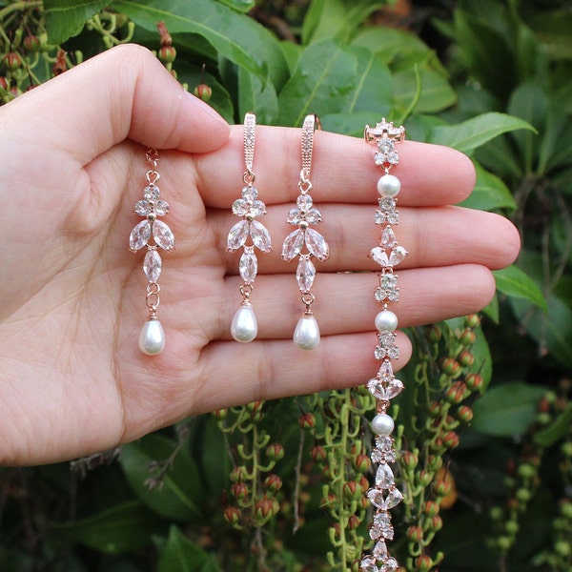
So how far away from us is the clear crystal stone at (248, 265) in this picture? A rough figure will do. 302 mm
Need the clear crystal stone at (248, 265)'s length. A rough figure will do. 10 mm
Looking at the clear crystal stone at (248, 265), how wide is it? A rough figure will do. 5 mm
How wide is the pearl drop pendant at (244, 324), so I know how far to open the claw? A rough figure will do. 7 mm
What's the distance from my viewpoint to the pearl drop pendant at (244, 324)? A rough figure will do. 297 mm
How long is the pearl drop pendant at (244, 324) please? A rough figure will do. 11 mm
